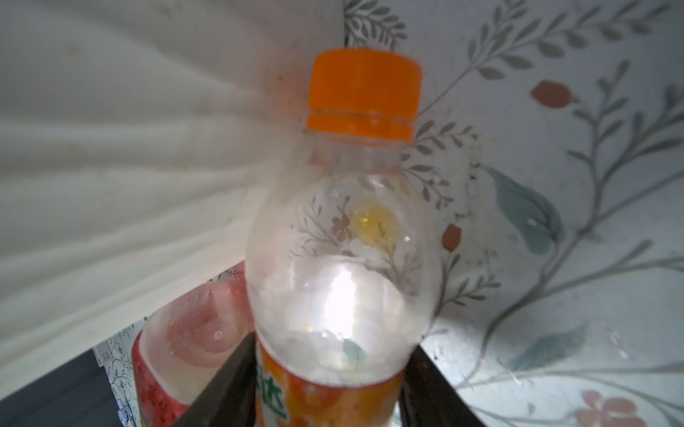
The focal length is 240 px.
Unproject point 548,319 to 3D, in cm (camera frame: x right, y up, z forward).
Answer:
(7.3, -3.5, 8.0)

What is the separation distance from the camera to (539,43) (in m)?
0.07

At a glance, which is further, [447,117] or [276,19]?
[447,117]

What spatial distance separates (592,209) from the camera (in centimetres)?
7.0

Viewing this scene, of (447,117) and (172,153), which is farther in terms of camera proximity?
(447,117)

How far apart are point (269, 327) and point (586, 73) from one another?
0.356ft

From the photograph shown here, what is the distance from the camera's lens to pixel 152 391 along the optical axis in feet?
0.35

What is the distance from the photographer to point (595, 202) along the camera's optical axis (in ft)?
0.23

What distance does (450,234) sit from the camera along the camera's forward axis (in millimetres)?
91

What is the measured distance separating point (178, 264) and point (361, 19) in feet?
0.35

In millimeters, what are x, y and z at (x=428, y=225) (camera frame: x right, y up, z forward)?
(39, -6, 95)

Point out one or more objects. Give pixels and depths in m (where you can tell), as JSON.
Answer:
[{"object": "bin", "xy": [129, 130], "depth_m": 0.043}, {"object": "orange cap", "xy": [364, 93]}]

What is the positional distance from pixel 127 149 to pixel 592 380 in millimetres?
140

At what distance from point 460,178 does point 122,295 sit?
108 millimetres

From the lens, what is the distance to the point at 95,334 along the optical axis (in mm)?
64

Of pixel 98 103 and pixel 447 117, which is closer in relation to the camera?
pixel 98 103

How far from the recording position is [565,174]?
71mm

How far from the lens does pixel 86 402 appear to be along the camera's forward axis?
48.0 cm
